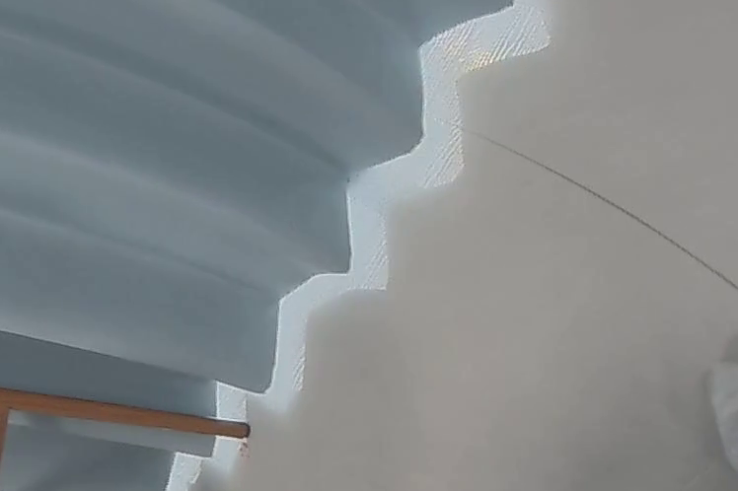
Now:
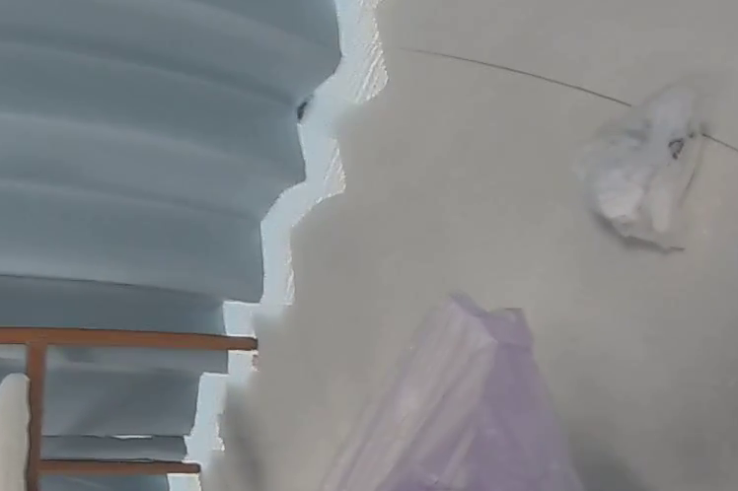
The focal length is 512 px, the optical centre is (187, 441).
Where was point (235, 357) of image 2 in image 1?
[222, 442]
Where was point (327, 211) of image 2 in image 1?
[359, 304]
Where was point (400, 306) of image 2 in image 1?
[437, 455]
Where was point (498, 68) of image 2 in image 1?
[619, 210]
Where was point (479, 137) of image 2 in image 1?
[578, 288]
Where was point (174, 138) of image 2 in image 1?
[202, 196]
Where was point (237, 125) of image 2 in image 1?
[278, 189]
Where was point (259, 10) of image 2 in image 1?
[338, 57]
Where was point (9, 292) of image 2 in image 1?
out of view
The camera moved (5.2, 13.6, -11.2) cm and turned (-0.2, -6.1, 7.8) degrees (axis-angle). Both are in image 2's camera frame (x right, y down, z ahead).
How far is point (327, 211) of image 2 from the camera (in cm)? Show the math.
Match in image 1: (359, 304)
Lens distortion: too large to triangulate
Depth by eye ≈ 71.0 cm
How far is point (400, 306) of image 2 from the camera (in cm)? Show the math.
Match in image 1: (437, 455)
Lens distortion: too large to triangulate
Depth by eye ≈ 57.7 cm
